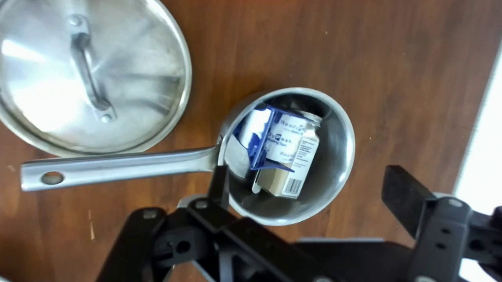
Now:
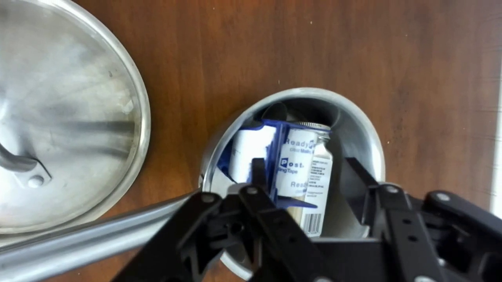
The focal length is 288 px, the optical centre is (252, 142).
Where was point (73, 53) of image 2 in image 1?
[145, 31]
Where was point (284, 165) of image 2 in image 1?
[278, 139]
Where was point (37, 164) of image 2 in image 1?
[109, 107]
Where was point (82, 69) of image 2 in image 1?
[149, 44]
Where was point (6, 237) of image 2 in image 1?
[78, 153]
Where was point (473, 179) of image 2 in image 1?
[438, 181]
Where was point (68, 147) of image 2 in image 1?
[130, 98]
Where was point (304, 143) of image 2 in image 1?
[294, 126]
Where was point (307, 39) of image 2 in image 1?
[320, 45]
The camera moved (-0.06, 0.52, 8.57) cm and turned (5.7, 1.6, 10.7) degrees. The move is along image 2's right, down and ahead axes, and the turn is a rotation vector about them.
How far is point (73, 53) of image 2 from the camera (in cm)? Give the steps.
Match in image 1: (145, 31)
Lens distortion: small
With the camera's turn undone = (145, 31) rotated by (-5.7, -1.6, -10.7) degrees = (123, 83)
Parallax in x = 123 − 73 = 50 px
Pixels from centre = 123 − 252 = -129 px
Depth = (focal length × move right − pixels from centre × move ahead) / parallax = (288 × (-0.06) − (-129) × 8.57) / 50 = (-17.28 − (-1105.53)) / 50 = 1088.25 / 50 = 21.8 cm
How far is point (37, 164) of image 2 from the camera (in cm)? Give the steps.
Match in image 1: (109, 107)
Lens distortion: small
With the camera's turn undone = (109, 107) rotated by (-5.7, -1.6, -10.7) degrees = (98, 164)
Parallax in x = 98 − 37 = 61 px
Pixels from centre = 98 − 252 = -154 px
Depth = (focal length × move right − pixels from centre × move ahead) / parallax = (288 × (-0.06) − (-154) × 8.57) / 61 = (-17.28 − (-1319.78)) / 61 = 1302.5 / 61 = 21.4 cm
